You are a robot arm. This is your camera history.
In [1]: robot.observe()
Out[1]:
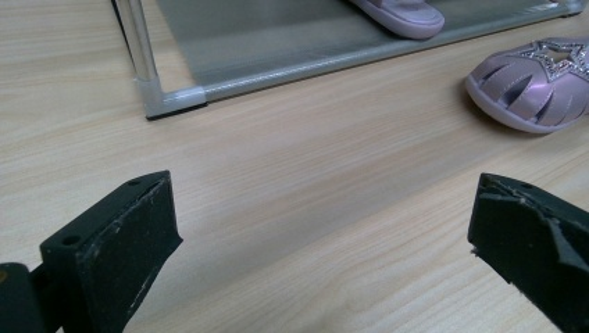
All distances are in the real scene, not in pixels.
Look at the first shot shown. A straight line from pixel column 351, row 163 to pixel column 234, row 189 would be 7 cm long.
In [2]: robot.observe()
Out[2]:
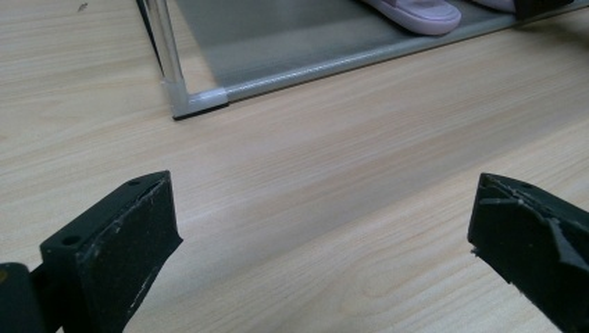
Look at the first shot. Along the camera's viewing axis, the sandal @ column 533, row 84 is 18 cm out.
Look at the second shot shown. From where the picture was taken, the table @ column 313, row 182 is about 18 cm away.
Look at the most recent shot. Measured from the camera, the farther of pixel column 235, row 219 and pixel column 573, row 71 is pixel column 573, row 71.
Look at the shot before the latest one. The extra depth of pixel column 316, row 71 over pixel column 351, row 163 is 4 cm.
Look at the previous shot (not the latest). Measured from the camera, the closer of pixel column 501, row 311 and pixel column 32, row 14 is pixel column 501, row 311.
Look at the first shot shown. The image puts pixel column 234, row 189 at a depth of 16 cm.
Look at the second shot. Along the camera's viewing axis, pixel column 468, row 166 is 19 cm out.
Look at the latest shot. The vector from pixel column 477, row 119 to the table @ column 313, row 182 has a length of 13 cm.
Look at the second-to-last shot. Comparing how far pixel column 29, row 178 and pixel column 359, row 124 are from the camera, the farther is pixel column 359, row 124.
